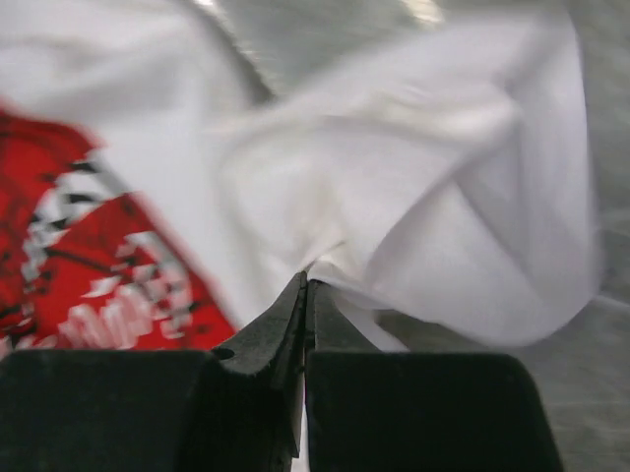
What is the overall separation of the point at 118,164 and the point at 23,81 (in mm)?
64

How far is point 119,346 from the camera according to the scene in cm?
28.8

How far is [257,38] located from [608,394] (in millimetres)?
231

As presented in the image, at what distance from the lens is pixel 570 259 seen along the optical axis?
0.155 meters

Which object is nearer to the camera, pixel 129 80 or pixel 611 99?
pixel 611 99

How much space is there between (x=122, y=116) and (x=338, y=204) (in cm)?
13.7

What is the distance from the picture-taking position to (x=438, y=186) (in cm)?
15.3

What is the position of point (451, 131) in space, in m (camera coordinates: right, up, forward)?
(0.049, 0.040, 0.149)

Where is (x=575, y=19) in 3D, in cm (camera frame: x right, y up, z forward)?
(8.9, 7.6, 13.6)

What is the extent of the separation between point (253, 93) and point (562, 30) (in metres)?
0.128

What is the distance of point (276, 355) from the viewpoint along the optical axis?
2.91 inches

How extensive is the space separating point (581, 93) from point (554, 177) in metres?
0.030

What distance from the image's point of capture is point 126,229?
243 mm

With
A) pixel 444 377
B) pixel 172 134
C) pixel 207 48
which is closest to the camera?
pixel 444 377

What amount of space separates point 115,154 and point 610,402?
0.948 feet

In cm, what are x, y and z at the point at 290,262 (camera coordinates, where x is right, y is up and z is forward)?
(-1.6, -1.4, 19.9)

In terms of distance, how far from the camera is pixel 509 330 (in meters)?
0.169

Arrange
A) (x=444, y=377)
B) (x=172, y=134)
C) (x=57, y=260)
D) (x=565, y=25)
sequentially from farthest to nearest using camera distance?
(x=57, y=260), (x=172, y=134), (x=565, y=25), (x=444, y=377)

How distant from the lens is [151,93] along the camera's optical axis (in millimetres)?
202

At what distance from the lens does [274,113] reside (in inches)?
7.16

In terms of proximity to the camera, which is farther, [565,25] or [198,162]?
[198,162]

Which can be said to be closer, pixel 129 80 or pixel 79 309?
pixel 129 80

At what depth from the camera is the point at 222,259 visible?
223 mm
